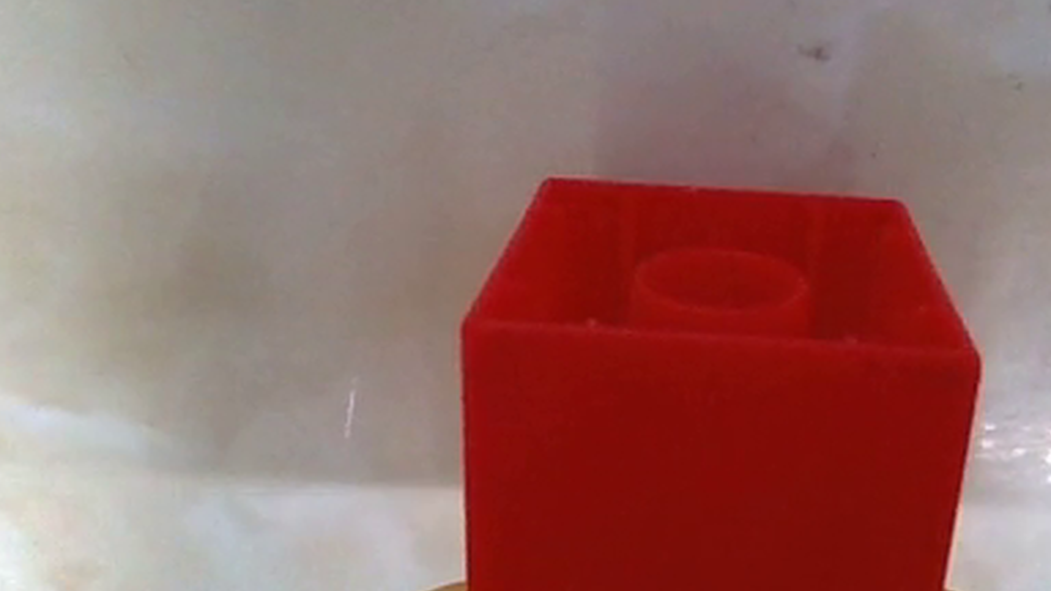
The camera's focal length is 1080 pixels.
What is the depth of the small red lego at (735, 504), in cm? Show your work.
Real span: about 3.1 cm
Edge pixels: (467, 488), (953, 518)
Apparent span = sqrt((953 - 467)^2 + (518 - 488)^2) = 487 px
Depth = focal length * real span / apparent span = 1080 * 3.1 / 487 = 6.9 cm
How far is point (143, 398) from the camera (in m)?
0.108
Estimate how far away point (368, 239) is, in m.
0.102
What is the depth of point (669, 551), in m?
0.069
